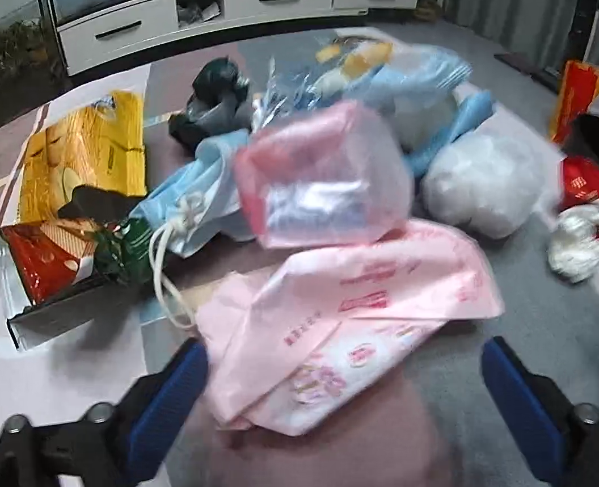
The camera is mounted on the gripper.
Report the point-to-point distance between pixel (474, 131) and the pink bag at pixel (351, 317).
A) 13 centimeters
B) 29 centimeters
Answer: A)
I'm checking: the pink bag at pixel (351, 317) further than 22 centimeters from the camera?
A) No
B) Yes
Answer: A)
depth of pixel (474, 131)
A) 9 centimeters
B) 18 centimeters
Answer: B)
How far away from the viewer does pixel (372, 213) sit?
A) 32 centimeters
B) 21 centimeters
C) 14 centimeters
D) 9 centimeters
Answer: C)
